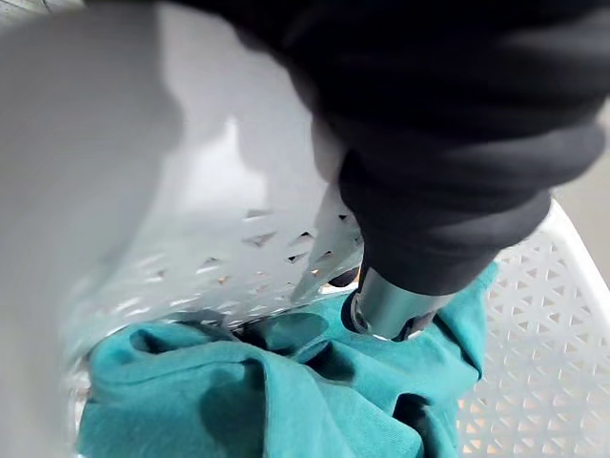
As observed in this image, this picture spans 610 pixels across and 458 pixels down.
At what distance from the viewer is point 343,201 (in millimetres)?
72

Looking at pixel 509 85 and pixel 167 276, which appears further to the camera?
pixel 167 276

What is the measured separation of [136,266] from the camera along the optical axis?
6.7 centimetres

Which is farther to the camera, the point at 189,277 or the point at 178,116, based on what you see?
the point at 189,277

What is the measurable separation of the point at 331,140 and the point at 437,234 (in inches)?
1.15

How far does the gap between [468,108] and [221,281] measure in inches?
2.94

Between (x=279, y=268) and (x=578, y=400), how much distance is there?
17.6cm

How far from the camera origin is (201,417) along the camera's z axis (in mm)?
85

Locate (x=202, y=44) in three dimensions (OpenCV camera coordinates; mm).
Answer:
(-16, -29, 43)

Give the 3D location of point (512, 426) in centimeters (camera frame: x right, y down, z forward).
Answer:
(11.6, 10.9, 16.6)

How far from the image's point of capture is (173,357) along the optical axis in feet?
0.282

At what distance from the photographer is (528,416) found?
162 mm

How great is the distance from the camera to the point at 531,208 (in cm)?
6.0

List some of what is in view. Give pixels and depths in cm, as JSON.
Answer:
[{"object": "teal clothes", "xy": [237, 382], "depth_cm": 8.8}]

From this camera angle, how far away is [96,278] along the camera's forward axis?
0.062m

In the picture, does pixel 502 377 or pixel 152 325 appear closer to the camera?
pixel 152 325

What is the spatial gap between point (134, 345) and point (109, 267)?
0.037m

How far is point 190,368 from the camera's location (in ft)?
0.286
